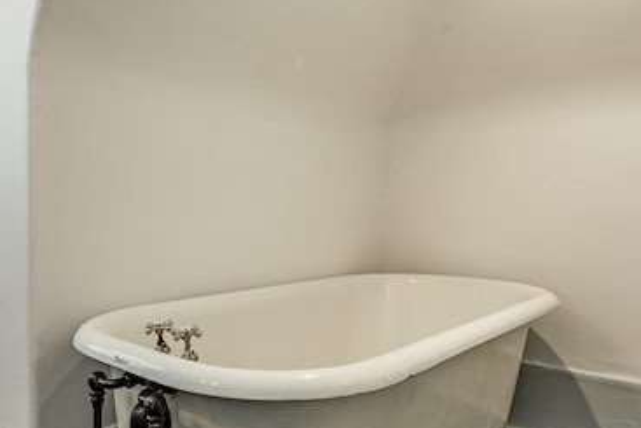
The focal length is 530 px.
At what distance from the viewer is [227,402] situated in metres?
0.89

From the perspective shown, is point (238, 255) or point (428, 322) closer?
point (238, 255)

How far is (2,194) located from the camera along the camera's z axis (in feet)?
4.11

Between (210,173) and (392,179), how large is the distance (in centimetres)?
113

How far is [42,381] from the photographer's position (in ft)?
3.86

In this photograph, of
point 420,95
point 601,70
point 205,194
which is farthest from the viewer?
point 420,95

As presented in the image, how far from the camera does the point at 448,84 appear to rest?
2.37 m

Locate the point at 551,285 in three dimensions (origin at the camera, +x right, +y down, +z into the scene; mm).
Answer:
(874, 279, 2185)

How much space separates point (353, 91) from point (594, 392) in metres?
1.47

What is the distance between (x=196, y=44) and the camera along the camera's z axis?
1550 mm

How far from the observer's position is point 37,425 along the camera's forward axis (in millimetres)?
1171

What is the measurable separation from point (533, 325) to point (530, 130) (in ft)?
2.54

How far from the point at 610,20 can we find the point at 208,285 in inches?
65.2

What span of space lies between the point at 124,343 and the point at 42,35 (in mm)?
754

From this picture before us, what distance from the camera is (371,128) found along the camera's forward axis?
2449 millimetres

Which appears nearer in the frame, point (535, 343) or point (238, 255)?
point (238, 255)

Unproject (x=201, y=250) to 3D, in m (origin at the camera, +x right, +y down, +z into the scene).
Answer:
(-0.37, 0.11, 1.60)

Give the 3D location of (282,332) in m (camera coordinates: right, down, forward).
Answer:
(-0.13, 0.38, 1.70)

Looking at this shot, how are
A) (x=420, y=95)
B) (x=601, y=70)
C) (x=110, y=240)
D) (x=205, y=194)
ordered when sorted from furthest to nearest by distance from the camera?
(x=420, y=95)
(x=601, y=70)
(x=205, y=194)
(x=110, y=240)

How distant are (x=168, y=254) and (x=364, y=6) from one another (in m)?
1.19

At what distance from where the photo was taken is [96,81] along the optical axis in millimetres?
1309

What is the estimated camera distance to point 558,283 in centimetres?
217

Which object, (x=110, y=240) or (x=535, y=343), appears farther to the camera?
(x=535, y=343)
